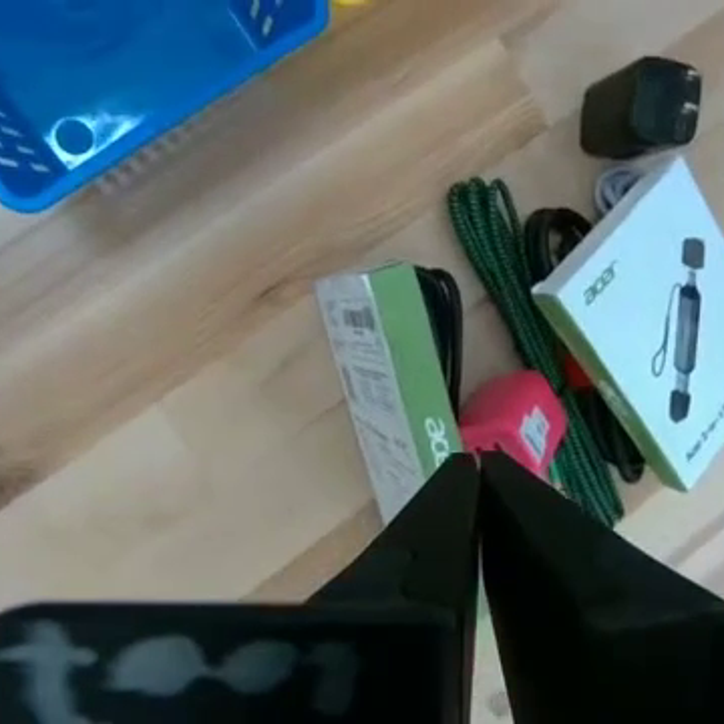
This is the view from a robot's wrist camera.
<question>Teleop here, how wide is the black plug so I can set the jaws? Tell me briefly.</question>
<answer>Approximately 5 centimetres.</answer>
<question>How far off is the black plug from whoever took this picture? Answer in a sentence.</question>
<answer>That's 26 centimetres.</answer>
